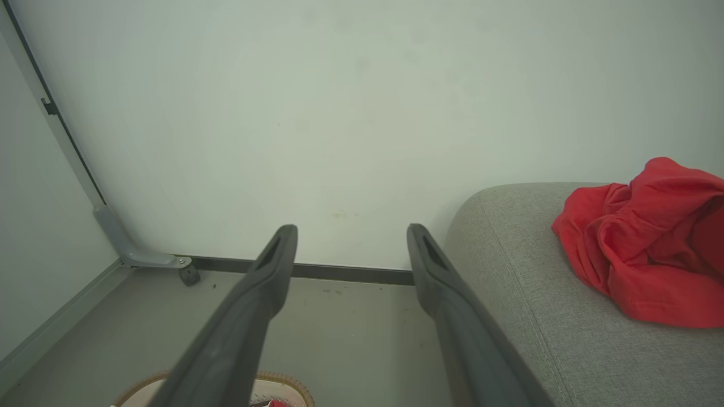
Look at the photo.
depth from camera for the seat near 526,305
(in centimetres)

29cm

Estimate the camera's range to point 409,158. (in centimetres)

57cm

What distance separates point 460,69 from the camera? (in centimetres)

47cm

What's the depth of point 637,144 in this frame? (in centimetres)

49cm

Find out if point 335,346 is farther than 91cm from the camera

no

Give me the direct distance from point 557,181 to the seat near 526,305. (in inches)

15in

